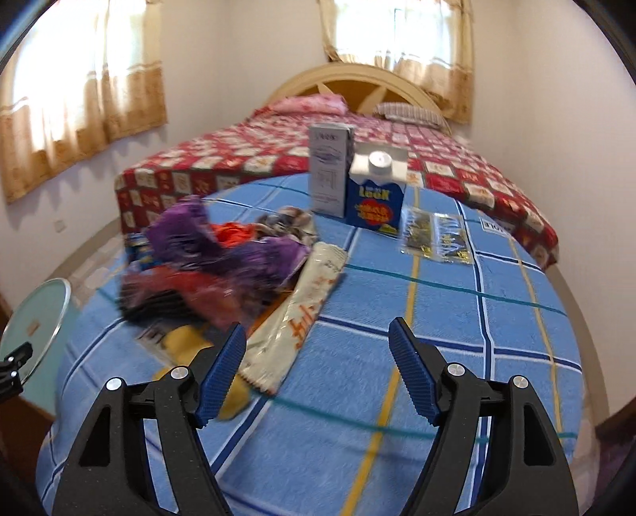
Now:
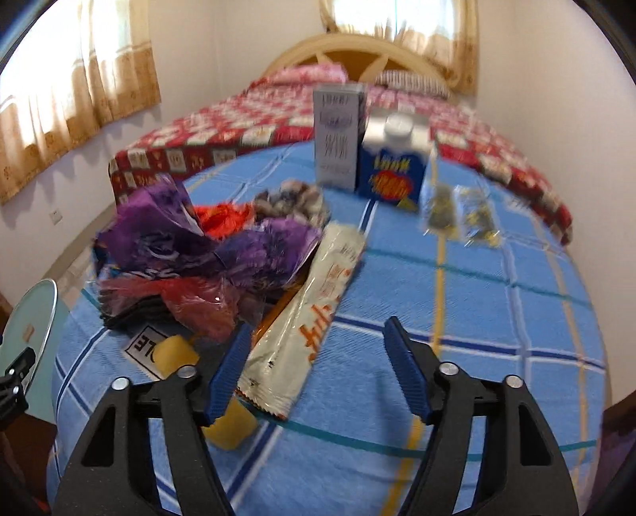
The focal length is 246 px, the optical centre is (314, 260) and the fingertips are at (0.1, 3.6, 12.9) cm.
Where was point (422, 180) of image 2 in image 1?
[401, 206]
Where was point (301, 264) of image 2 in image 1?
[292, 273]
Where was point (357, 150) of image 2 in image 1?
[346, 180]
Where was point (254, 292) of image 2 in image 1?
[252, 295]
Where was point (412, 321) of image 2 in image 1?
[384, 322]
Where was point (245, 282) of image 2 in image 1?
[247, 282]
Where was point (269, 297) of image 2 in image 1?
[264, 300]
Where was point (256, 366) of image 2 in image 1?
[252, 351]
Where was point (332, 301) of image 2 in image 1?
[316, 303]
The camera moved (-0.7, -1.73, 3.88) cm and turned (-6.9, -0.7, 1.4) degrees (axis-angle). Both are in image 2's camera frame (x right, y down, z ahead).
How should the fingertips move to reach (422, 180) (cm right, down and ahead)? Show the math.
Same point in image 1: (401, 206)
Lens distortion: too large to triangulate
Depth ≈ 24.4 cm
Right of the camera ≈ 12.0 cm
Down from the camera ≈ -8.9 cm
Offset = (right, down, depth) - fingertips = (12.0, -8.9, 24.4) - (0.1, 3.6, 12.9) = (11.9, -12.5, 11.5) cm
Would the fingertips close on that exact spot? no
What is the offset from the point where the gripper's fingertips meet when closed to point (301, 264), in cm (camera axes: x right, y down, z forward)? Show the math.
Same point in image 1: (292, 273)
Lens distortion: small
With the camera's turn undone = (292, 273) rotated by (6.9, 0.7, -1.4) degrees = (295, 244)
Shift in y = 244 - 264 = -20 px
Pixels from centre = 244 - 260 = -16 px
Depth = (focal length × move down - pixels from centre × move ahead) / shift = (246 × (-1.73) - (-16) × 3.88) / (-20) = (-425.58 - (-62.08)) / (-20) = -363.5 / (-20) = 18.2 cm
Right of the camera = (x - centre x) × depth / focal length = (301 - 314) × 18.2 / 246 = -1.0 cm
Down from the camera = (y - centre y) × depth / focal length = (264 - 260) × 18.2 / 246 = 0.3 cm
Offset = (right, down, depth) - fingertips = (-1.0, 0.3, 18.2) - (0.1, 3.6, 12.9) = (-1.1, -3.3, 5.3) cm
Would the fingertips close on that exact spot? no
